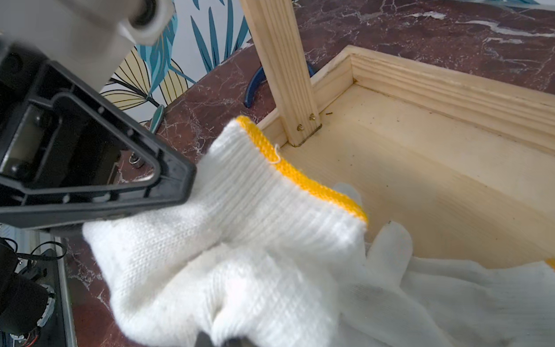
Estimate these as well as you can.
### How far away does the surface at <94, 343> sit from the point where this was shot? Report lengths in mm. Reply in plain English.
The surface at <94, 343> appears at a camera distance of 327 millimeters.

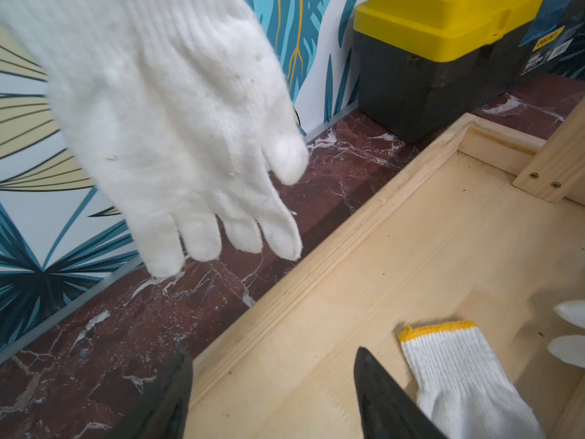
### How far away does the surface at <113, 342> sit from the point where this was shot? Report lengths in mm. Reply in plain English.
The surface at <113, 342> appears at a camera distance of 291 millimeters.

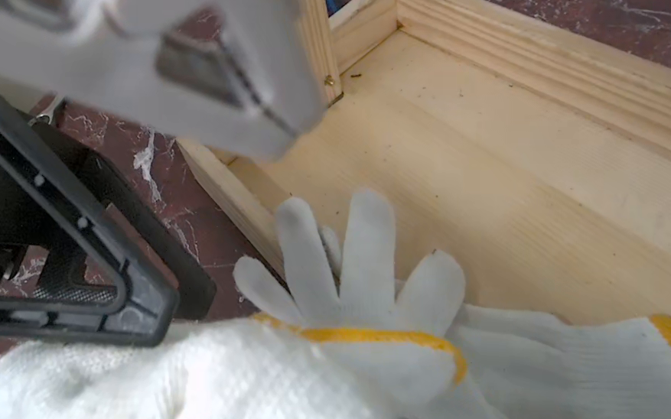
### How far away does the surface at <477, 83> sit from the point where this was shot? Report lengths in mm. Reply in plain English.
The surface at <477, 83> appears at a camera distance of 453 millimeters.

